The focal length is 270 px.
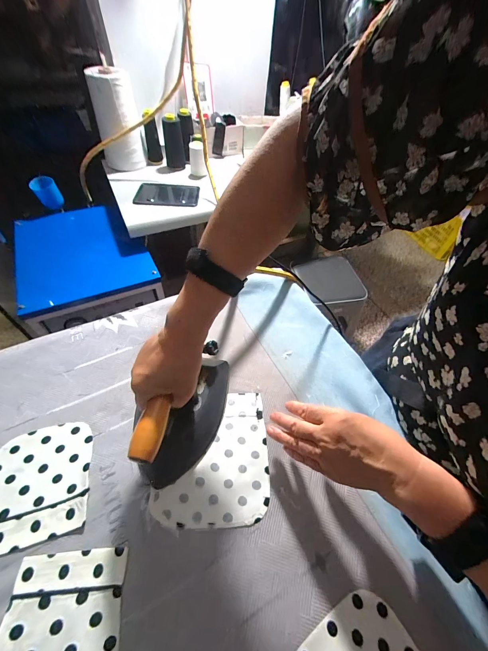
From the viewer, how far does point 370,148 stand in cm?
19.7

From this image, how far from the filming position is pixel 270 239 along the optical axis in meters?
0.292

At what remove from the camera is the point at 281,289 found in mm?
567

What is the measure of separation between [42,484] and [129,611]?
18.1 cm

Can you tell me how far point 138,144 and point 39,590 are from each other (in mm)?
1222

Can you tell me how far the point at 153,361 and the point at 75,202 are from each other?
1282 mm

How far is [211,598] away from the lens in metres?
0.290

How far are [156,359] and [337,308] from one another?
899 mm

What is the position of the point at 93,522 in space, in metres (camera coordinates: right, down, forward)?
(-0.183, 0.239, 0.324)

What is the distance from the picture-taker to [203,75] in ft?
3.527

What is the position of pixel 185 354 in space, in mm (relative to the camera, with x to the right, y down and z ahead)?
(-67, 33, 302)

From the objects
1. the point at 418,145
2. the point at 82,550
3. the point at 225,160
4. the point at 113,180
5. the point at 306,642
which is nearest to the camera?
the point at 418,145

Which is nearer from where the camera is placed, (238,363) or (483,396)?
(483,396)

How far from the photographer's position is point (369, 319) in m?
1.569

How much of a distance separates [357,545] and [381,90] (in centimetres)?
44.7

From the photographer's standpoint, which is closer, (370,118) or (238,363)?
(370,118)

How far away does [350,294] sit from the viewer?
1.054 metres

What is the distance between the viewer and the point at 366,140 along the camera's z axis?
0.642 feet

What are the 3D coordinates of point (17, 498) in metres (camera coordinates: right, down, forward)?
(-0.284, 0.217, 0.335)

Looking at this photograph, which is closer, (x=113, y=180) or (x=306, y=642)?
(x=306, y=642)

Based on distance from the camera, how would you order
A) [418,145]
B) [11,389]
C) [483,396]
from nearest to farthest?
[418,145] < [483,396] < [11,389]

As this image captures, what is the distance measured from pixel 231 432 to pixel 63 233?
37.37 inches

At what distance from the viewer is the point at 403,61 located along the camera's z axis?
16.1 cm
